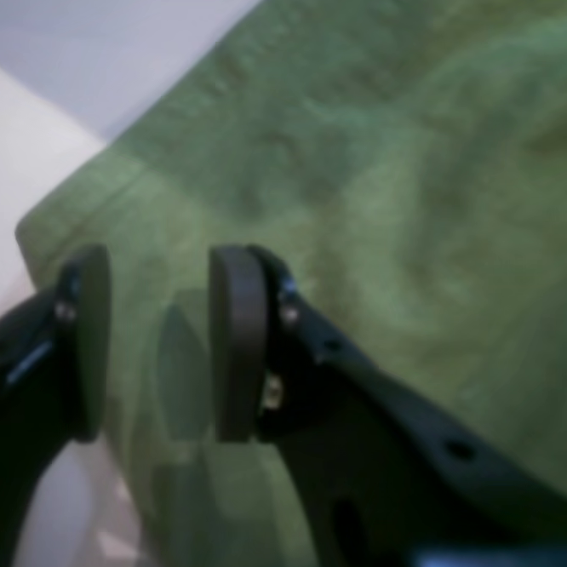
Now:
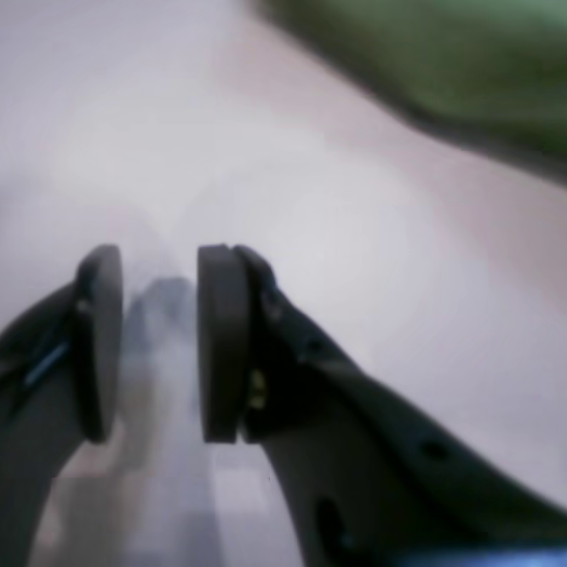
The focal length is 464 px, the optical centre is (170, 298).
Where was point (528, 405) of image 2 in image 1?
out of view
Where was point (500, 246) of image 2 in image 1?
out of view
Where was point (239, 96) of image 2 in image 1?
out of view
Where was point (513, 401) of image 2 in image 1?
out of view
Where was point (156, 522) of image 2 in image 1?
out of view
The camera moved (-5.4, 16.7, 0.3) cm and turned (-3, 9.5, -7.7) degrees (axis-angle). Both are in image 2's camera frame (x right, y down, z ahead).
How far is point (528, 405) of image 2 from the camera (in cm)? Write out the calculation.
In image 1: out of view, so can't triangulate
Depth by eye ~ 12.3 cm
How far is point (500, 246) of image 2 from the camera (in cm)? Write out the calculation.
In image 1: out of view, so can't triangulate
Depth by eye ~ 12.7 cm
